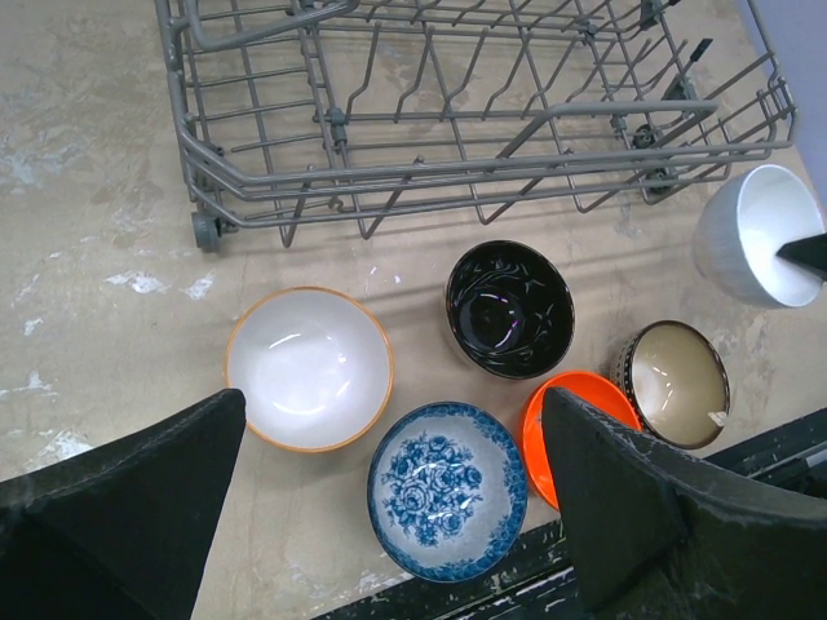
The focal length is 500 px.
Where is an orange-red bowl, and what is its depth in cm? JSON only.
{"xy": [589, 386], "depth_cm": 41.5}
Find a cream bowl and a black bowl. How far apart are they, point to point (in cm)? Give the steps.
Cream bowl: at (308, 358), depth ~ 37.2 cm
Black bowl: at (509, 304), depth ~ 44.1 cm
Difference across the image ~ 16.7 cm
Depth difference = 44.1 - 37.2 = 6.9 cm
Total distance = sqrt(difference across the image**2 + depth difference**2) = sqrt(16.7**2 + 6.9**2) = 18.1 cm
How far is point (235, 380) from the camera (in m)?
0.33
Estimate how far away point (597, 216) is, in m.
0.53
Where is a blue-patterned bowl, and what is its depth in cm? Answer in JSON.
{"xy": [446, 481], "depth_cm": 39.2}
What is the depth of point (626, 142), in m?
0.53
